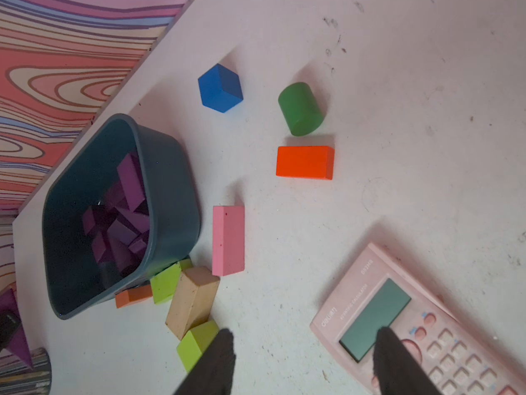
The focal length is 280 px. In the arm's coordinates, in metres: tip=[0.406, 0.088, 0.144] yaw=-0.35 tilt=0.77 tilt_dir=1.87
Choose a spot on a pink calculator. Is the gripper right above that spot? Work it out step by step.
Pink calculator: at (376, 298)
Going straight down, the gripper lands at: (390, 283)
Offset right in the image ≈ -0.010 m
Offset up in the image ≈ -0.010 m
Image right, in the arm's axes = (cos(yaw), sin(yaw)) = (cos(-0.35), sin(-0.35)) = (0.939, -0.343)
Image up, in the arm's axes = (-sin(yaw), cos(yaw)) = (0.343, 0.939)
Move = offset right · image right + offset up · image up = -0.010 · (0.939, -0.343) + (-0.010) · (0.343, 0.939) = (-0.013, -0.006) m
Goal = tip + move = (0.406, 0.088) + (-0.013, -0.006) = (0.393, 0.082) m
Distance to move = √((-0.013)² + (-0.006)²) = 0.014 m
Lined up (within 0.02 m)? 0.014 < 0.02, so yes
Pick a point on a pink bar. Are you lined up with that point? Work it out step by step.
Pink bar: at (229, 215)
Going straight down, the gripper lands at: (390, 283)
Offset right in the image ≈ -0.149 m
Offset up in the image ≈ 0.044 m
Image right, in the arm's axes = (cos(yaw), sin(yaw)) = (cos(-0.35), sin(-0.35)) = (0.939, -0.343)
Image up, in the arm's axes = (-sin(yaw), cos(yaw)) = (0.343, 0.939)
Move = offset right · image right + offset up · image up = -0.149 · (0.939, -0.343) + 0.044 · (0.343, 0.939) = (-0.125, 0.092) m
Goal = tip + move = (0.406, 0.088) + (-0.125, 0.092) = (0.281, 0.180) m
Distance to move = √((-0.125)² + 0.092²) = 0.155 m
Lined up (within 0.02 m)? 0.155 ≥ 0.02, so no
